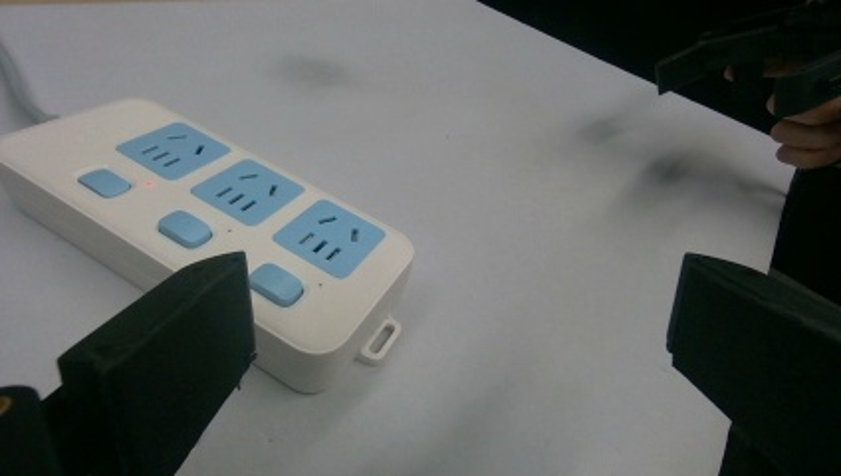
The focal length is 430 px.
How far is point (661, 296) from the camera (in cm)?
24.2
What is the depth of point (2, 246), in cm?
16.9
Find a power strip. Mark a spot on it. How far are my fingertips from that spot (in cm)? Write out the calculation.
Where the fingertips would meet: pixel (457, 266), depth ≈ 11.4 cm
Power strip: pixel (219, 211), depth ≈ 16.9 cm
Forward = object depth - fingertip depth = 16.9 - 11.4 = 5.5 cm
Right of the fingertips ≈ -8.9 cm
Down from the fingertips ≈ -1.8 cm
Straight-line distance = √(forward² + right² + down²) = √(5.5² + (-8.9)² + (-1.8)²) = 10.6 cm
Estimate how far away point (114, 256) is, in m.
0.16
